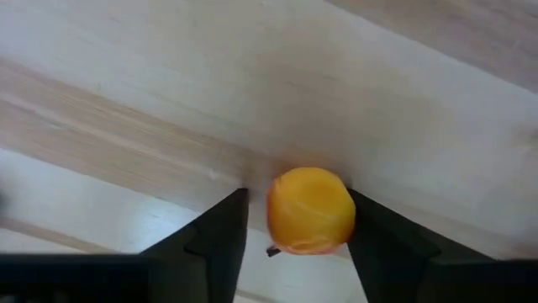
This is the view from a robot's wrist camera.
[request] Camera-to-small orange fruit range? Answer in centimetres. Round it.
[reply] The small orange fruit sits about 9 cm away.
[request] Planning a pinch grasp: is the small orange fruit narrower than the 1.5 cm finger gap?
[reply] No
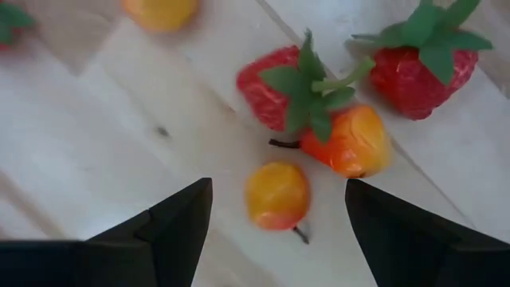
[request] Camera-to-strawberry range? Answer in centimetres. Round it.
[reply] The strawberry sits about 9 cm away.
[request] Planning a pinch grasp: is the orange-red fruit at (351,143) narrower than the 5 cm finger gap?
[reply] Yes
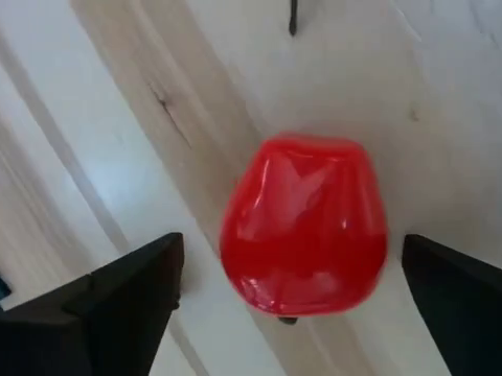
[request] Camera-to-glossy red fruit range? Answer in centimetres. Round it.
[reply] The glossy red fruit sits about 9 cm away.
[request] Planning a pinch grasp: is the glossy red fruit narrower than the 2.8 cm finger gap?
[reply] No
